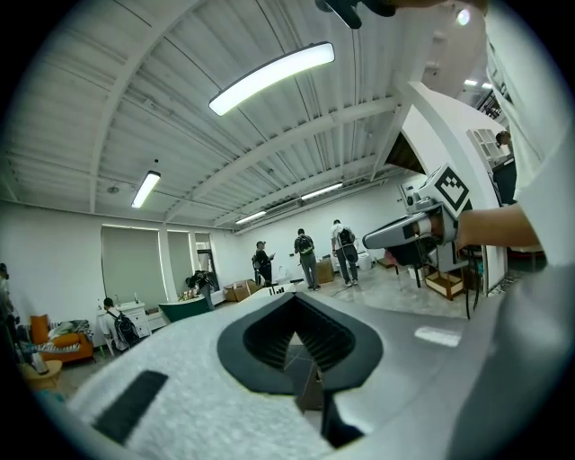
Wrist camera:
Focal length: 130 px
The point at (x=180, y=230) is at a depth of 3.52 m.
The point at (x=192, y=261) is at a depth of 3.67 m.
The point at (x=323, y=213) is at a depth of 4.69 m.
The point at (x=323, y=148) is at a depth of 2.46 m.
